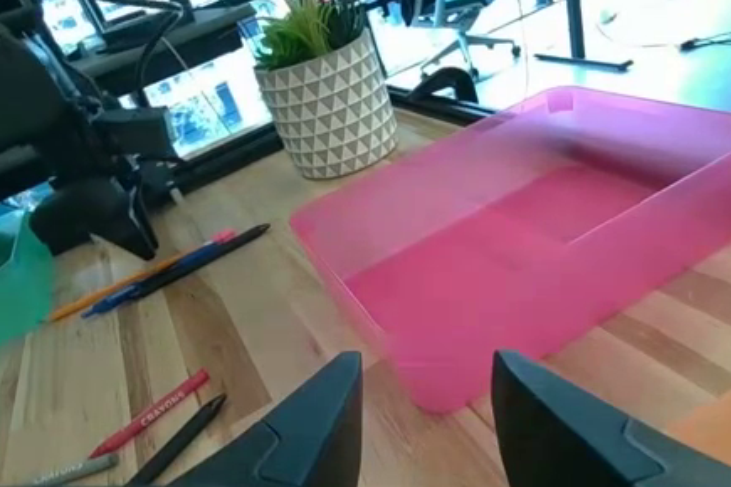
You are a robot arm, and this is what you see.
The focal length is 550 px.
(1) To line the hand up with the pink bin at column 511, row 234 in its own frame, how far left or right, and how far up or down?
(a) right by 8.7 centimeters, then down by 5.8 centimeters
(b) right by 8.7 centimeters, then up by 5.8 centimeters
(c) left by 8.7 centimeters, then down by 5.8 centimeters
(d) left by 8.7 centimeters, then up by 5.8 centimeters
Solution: a
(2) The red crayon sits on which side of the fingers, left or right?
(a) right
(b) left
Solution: b
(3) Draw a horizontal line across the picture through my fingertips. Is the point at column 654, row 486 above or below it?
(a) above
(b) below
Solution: b
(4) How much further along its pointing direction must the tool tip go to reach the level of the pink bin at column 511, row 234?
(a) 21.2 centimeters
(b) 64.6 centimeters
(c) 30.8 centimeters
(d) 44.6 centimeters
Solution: c
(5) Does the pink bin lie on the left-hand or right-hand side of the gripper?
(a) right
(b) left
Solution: a
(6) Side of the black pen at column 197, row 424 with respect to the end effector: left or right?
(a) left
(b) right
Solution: a
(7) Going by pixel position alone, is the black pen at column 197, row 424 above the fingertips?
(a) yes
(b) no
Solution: b
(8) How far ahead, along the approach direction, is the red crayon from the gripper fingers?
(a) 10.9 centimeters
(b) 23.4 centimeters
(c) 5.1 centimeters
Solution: b
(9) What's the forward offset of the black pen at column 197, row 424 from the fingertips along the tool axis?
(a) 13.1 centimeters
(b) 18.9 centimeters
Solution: b
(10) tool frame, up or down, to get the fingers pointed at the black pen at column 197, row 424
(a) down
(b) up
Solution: a
